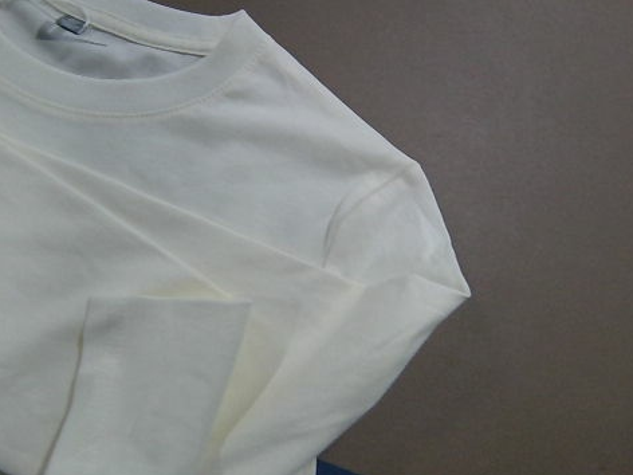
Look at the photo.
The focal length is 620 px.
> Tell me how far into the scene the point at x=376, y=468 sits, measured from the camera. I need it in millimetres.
315 millimetres
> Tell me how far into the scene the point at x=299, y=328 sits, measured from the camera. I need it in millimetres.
327 millimetres
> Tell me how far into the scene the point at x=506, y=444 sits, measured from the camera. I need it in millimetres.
330 millimetres
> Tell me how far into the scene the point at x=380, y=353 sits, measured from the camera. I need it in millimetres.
298 millimetres
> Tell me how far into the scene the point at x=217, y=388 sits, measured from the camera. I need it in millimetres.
311 millimetres
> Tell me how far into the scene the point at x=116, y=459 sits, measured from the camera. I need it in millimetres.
293 millimetres
